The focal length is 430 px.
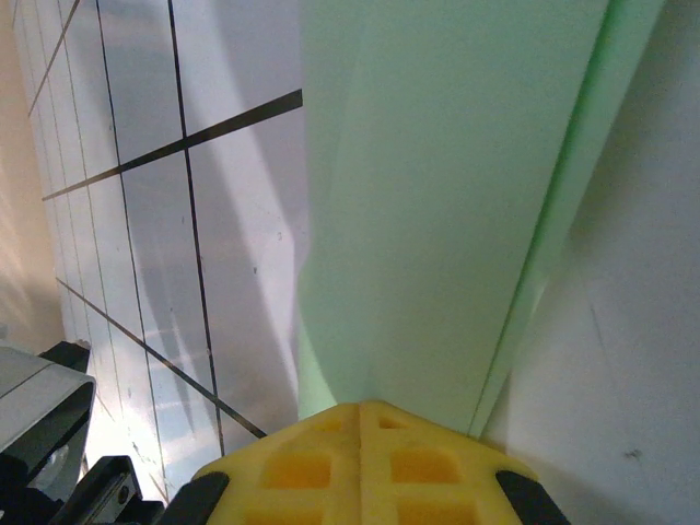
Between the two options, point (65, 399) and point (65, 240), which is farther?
point (65, 240)

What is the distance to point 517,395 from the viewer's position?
0.07 m

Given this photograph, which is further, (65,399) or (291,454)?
(65,399)

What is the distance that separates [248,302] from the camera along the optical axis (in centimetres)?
13.6

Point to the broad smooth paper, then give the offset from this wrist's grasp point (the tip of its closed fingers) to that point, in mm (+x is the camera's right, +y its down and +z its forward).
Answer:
(438,164), offset (12, -51, -23)

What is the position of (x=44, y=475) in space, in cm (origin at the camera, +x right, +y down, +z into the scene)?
(-7.7, 5.2, 10.7)

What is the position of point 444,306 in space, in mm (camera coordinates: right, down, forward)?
(16, 7, 74)

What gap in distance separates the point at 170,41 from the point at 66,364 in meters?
0.12

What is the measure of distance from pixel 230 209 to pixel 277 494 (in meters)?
0.10

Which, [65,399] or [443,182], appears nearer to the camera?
[443,182]

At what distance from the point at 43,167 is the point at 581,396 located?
595mm

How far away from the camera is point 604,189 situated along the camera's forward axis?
2.14 inches

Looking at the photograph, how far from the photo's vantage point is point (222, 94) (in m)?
0.13

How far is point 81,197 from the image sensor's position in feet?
1.10

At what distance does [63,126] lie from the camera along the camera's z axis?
1.135ft

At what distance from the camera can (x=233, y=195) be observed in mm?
134

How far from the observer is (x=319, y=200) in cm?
9.7
